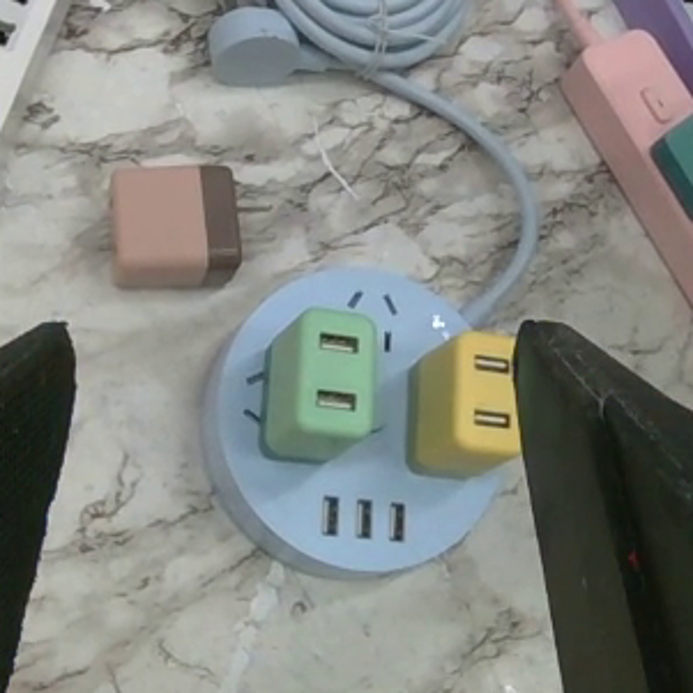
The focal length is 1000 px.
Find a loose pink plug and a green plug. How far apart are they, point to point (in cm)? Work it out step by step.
Loose pink plug: at (171, 229), depth ≈ 35.7 cm
Green plug: at (321, 381), depth ≈ 30.1 cm
Offset in the image plane ≈ 7.1 cm
Depth offset = 35.7 − 30.1 = 5.6 cm
Total distance = √(offset in the image plane² + depth offset²) = √(7.1² + 5.6²) = 9.0 cm
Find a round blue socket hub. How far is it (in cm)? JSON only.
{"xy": [348, 514], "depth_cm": 33.5}
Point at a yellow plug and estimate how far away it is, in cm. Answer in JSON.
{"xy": [466, 401], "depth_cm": 31.5}
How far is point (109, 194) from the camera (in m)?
0.364
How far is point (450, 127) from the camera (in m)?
0.443
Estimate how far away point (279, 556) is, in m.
0.341
